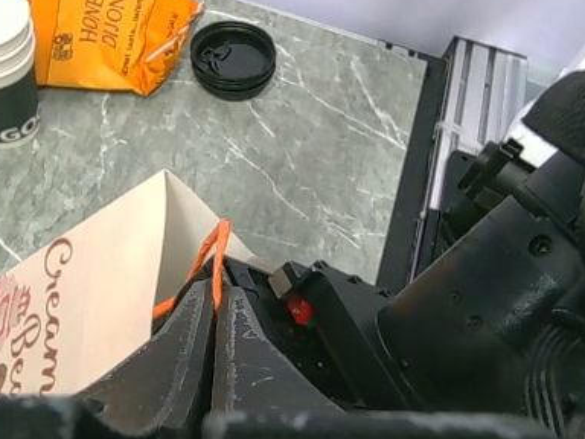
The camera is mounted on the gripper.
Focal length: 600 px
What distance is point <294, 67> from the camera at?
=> about 69.1 cm
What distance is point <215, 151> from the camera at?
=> about 60.6 cm
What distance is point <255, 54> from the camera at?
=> about 65.6 cm
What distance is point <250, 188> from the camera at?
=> about 59.0 cm
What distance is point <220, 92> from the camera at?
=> about 63.6 cm
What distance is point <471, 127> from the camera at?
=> about 69.2 cm
